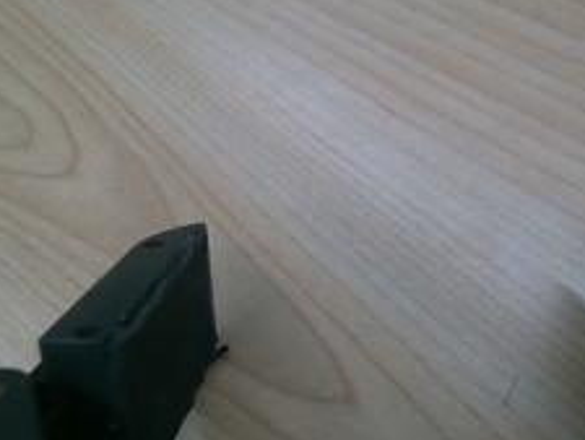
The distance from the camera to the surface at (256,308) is 112 mm.
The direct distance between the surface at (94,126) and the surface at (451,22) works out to 90 mm.
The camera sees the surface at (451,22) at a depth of 140 mm.
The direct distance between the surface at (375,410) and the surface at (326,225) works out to 38 mm.
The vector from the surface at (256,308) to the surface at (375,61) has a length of 67 mm.
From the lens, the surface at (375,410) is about 100 mm away.
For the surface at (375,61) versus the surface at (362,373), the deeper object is the surface at (375,61).
